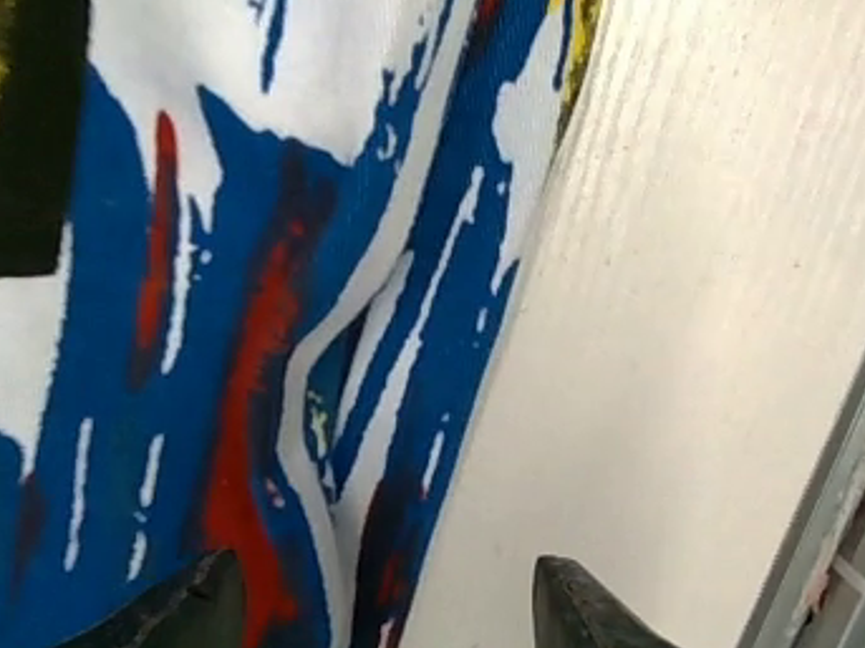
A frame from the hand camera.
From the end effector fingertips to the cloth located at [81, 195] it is 0.09 m.
